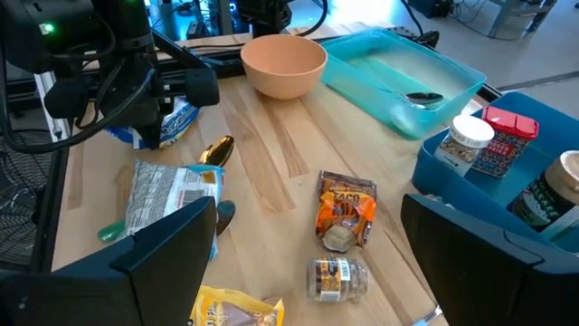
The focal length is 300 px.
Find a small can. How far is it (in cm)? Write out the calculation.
Pixel: (336, 277)
Opposite edges: (308, 279), (367, 279)
Size in the image = 367 - 308 = 59 px
Real size ≈ 5.7 cm
Distance = focal length · real size / size in the image = 300 · 5.7 / 59 = 29.0 cm
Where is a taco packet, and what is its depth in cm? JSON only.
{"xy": [346, 210], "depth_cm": 34.8}
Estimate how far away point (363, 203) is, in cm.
36.3
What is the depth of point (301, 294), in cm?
30.2
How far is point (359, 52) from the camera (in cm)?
64.2
